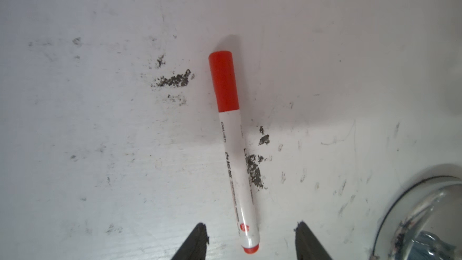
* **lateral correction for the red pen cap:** Left
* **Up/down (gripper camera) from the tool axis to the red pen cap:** Up
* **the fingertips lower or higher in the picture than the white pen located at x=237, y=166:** Lower
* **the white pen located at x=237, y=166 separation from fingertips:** 1.8 in
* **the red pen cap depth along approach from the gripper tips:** 2.5 in
